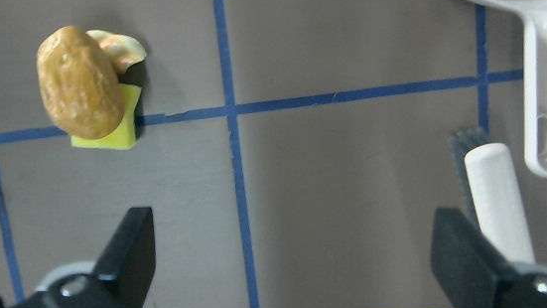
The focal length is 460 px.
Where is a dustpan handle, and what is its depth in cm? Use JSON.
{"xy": [546, 70], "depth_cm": 38.3}
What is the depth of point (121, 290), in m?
0.105
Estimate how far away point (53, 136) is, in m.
0.453
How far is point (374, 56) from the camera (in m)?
0.445
